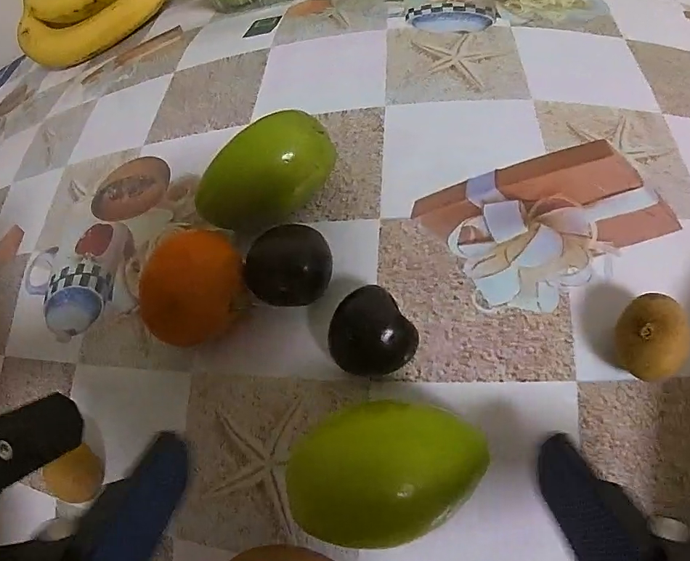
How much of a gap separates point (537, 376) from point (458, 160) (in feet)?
0.291

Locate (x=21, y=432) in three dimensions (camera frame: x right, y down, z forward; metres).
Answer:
(-0.088, 0.039, 0.091)

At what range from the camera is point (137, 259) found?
7.30 inches

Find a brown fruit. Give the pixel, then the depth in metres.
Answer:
[652,337], 0.103 metres

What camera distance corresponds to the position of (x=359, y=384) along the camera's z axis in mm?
140

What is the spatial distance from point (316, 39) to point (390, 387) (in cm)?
19.3

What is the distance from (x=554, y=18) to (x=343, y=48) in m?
0.120

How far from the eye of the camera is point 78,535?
0.198 ft

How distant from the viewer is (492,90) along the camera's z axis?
180mm

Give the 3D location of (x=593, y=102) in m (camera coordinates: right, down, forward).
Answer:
(0.111, -0.083, 0.167)

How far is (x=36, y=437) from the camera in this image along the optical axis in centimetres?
9.7

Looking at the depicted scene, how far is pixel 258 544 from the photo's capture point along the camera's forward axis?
12.3cm

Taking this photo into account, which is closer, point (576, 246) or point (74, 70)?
point (576, 246)

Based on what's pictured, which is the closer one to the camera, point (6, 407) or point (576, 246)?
point (576, 246)

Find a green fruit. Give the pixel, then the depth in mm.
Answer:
(387, 484), 96 mm

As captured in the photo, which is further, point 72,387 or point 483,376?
point 72,387

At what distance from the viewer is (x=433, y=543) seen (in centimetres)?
11.3

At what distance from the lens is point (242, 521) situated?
0.418ft

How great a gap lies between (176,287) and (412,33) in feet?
0.583
